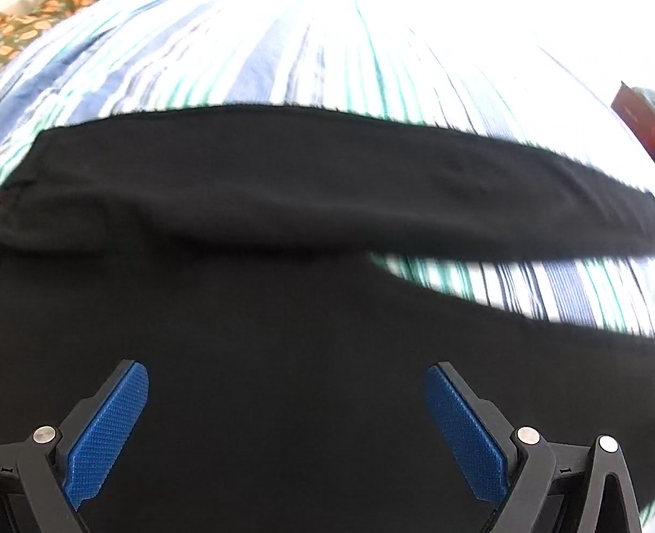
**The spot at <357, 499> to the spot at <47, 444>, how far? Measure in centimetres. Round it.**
13

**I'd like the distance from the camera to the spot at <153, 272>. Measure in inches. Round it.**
7

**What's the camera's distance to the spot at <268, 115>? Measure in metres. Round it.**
0.30

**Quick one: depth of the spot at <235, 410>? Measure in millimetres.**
149

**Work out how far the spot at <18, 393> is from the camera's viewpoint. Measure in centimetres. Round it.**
12

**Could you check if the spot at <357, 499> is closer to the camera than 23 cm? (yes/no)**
Yes.

